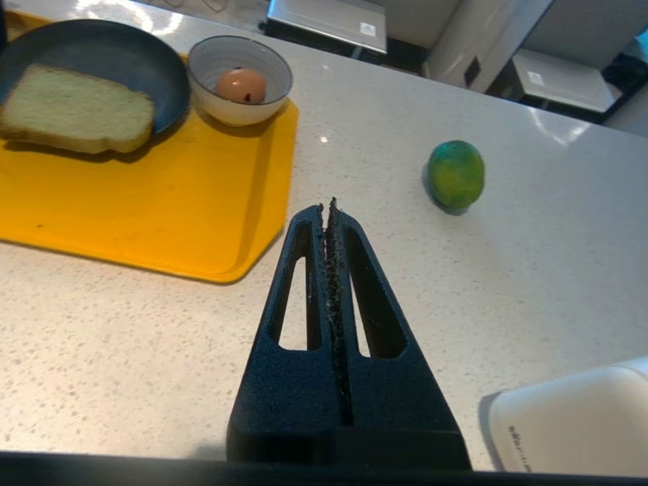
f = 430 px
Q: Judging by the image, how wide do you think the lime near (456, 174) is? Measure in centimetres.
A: Around 7.1 centimetres.
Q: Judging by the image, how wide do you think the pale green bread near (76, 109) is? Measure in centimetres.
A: Around 13.7 centimetres.
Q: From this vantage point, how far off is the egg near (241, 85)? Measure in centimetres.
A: Around 48.3 centimetres.
